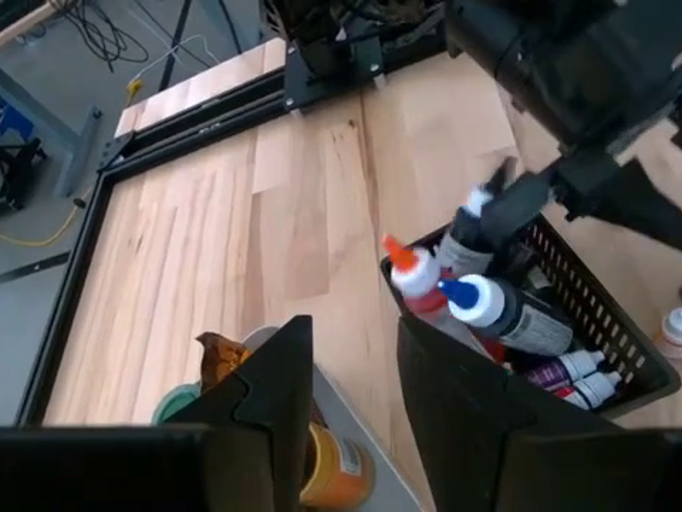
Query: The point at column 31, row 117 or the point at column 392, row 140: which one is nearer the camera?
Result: The point at column 392, row 140
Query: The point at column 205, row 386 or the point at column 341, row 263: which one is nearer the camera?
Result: The point at column 205, row 386
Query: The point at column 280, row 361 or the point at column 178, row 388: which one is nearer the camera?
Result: The point at column 280, row 361
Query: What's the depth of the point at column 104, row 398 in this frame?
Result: About 0.456 meters
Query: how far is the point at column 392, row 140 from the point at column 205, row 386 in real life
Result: About 0.321 meters
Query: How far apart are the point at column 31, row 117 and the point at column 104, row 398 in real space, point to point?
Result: About 2.666 meters
